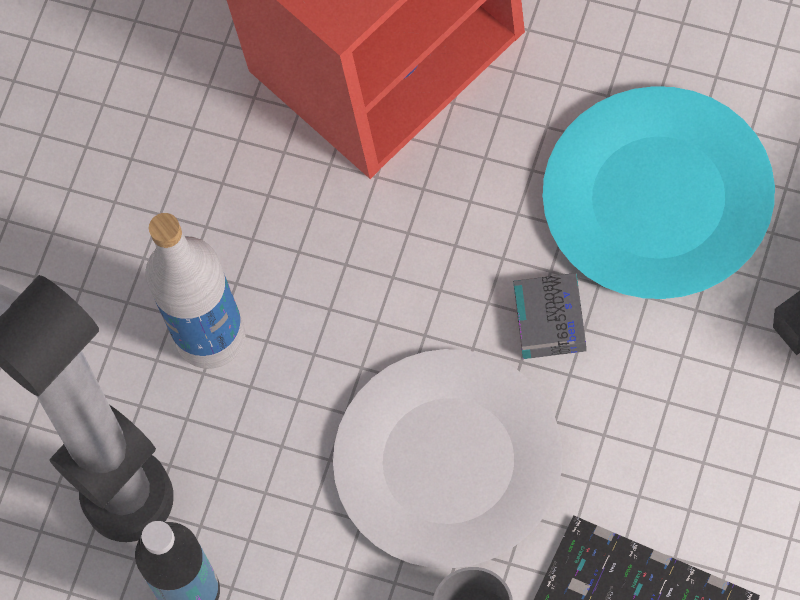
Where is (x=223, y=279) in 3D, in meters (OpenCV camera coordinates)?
(-0.179, -0.021, 2.910)

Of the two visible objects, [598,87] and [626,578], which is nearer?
[626,578]

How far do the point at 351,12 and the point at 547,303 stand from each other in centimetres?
39.1

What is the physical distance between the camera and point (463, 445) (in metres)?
2.99

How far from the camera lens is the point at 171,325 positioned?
2950mm

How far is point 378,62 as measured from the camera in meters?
2.98

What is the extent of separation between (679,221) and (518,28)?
0.929 ft

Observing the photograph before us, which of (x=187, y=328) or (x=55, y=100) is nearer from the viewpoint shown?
(x=187, y=328)

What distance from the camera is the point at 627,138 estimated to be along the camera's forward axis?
10.161 ft

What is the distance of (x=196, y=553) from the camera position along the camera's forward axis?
2.83 meters

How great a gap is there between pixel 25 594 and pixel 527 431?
0.55 meters

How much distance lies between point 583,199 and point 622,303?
12.4 cm

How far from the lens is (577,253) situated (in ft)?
9.98

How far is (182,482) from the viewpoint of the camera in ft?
9.86

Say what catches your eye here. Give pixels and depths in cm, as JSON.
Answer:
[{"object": "plate", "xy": [447, 458], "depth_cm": 298.6}]

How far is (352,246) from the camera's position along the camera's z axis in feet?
10.12

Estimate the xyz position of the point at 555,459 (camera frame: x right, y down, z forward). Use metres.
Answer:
(0.161, 0.165, 2.964)
